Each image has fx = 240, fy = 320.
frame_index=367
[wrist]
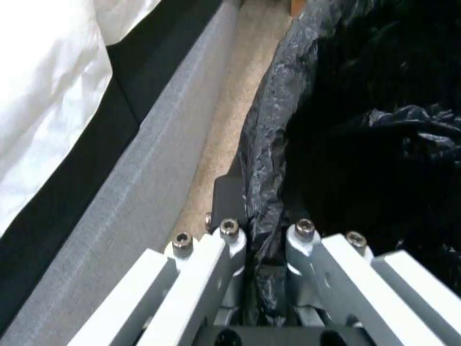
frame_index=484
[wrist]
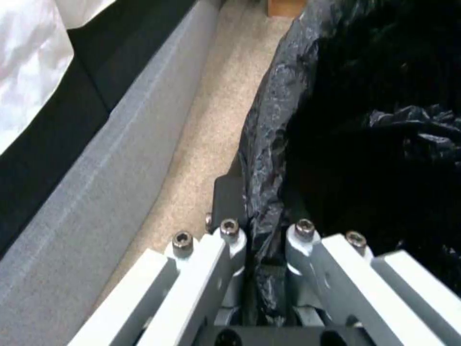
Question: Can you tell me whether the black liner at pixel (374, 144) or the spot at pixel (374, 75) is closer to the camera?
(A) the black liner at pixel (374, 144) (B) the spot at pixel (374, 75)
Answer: B

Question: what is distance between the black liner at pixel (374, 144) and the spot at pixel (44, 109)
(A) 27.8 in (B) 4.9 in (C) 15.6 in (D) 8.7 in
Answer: C

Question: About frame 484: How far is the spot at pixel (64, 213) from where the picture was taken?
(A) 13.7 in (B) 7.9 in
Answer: A

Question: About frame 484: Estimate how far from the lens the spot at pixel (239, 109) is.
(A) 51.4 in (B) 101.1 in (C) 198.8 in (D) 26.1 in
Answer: D

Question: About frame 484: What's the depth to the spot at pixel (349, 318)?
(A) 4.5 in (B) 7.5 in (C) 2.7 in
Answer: C

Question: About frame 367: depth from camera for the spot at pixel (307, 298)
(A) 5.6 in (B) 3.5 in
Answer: B

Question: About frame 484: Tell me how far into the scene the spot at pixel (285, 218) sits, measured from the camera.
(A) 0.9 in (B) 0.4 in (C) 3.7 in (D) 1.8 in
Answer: C

